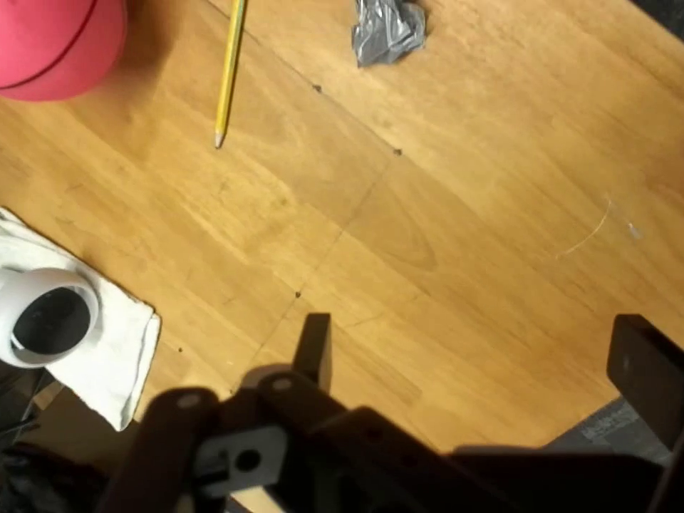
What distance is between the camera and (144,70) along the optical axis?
40.1 centimetres

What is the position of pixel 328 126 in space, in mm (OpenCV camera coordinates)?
(-9, -90, 364)

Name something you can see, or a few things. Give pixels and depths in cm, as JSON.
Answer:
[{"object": "bench", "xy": [451, 250], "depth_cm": 37.0}, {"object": "red ball", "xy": [27, 35], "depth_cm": 29.4}]

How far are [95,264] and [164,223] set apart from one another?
0.113 meters

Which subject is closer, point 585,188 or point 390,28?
point 390,28

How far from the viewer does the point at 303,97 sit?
1.185 ft

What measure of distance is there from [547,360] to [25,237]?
49.9cm

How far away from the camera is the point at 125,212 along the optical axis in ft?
1.563

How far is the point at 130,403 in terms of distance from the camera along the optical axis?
0.599m

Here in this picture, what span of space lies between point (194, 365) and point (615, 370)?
0.453m

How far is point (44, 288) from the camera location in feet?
1.547

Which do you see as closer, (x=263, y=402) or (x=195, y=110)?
(x=263, y=402)

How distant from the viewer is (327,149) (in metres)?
0.372

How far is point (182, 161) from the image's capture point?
1.395ft

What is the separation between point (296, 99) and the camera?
0.364m

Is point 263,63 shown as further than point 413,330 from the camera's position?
No

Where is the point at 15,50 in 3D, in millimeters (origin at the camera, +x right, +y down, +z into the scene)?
(-177, -112, 297)

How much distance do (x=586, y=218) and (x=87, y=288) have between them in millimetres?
443
